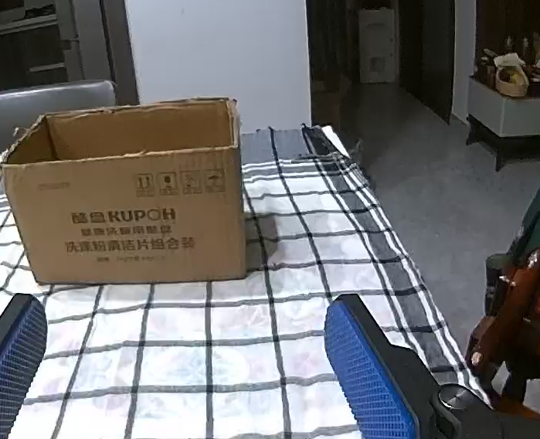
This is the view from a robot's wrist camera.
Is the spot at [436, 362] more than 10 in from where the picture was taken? yes
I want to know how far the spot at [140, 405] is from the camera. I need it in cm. 36 cm
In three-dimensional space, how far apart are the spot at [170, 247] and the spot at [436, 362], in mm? 275 mm
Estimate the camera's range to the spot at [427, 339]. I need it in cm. 41 cm
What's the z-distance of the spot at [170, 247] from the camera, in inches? 18 in
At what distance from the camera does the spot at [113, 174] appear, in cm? 42 cm
